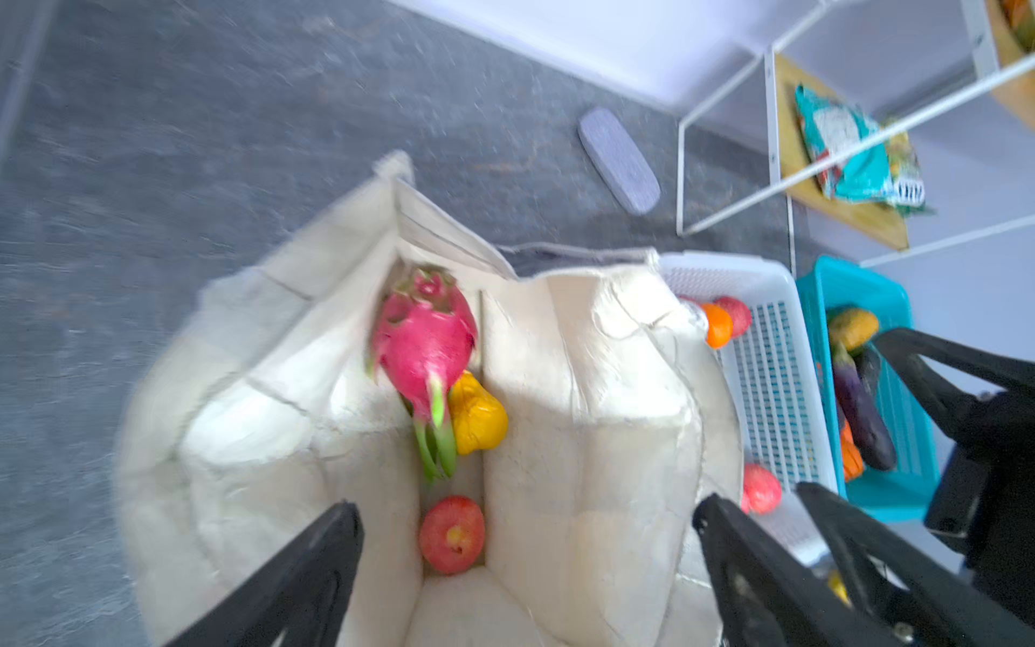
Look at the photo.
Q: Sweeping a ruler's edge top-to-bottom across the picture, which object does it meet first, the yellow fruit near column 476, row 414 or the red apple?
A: the yellow fruit
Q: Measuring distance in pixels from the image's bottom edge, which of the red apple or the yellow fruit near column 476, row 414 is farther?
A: the yellow fruit
